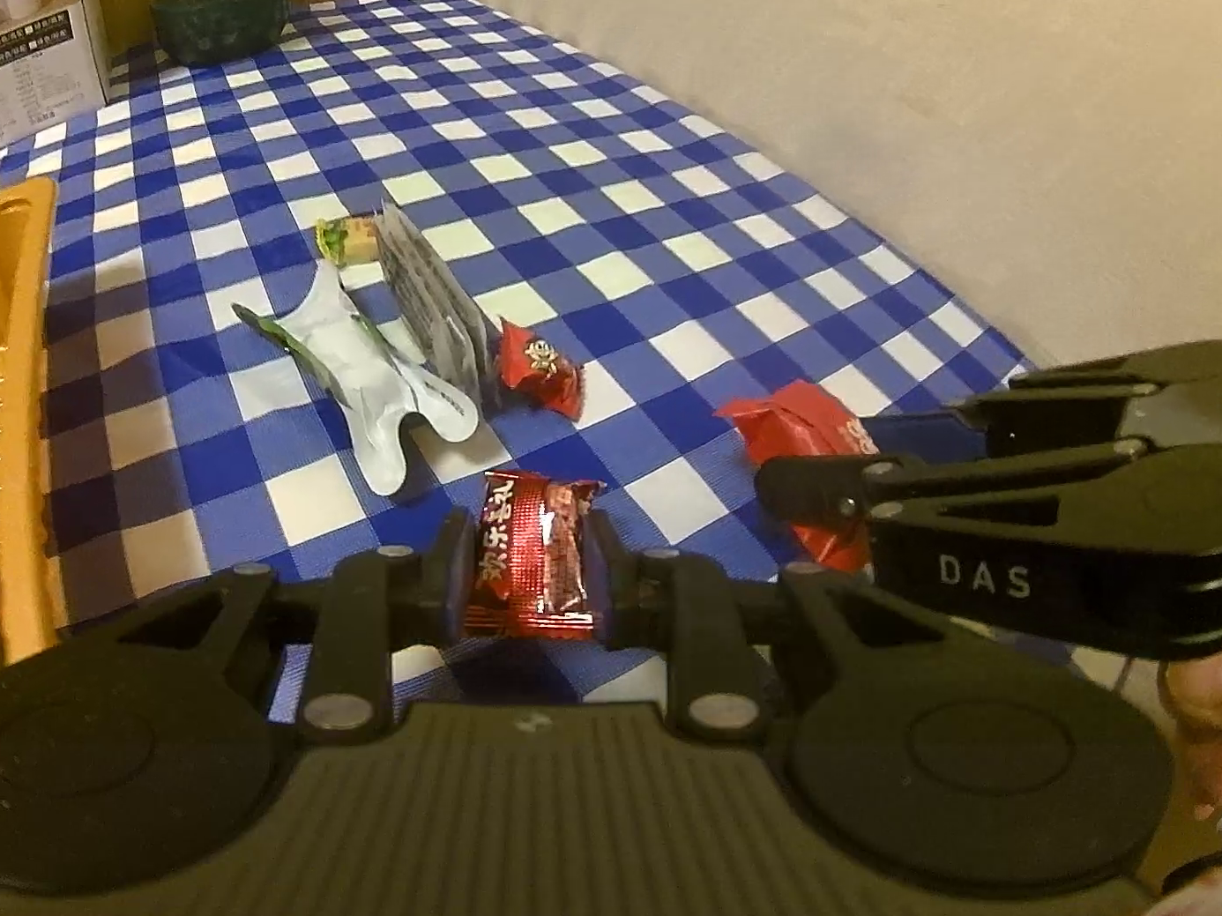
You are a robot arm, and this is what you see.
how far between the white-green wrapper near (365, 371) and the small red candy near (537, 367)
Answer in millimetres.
60 millimetres.
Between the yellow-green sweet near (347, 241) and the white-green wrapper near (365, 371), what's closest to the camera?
The white-green wrapper.
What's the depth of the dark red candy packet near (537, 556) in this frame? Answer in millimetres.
151 millimetres.
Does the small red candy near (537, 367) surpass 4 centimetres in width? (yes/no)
No.
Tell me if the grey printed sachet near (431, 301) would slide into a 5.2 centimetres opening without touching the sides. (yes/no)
Yes.
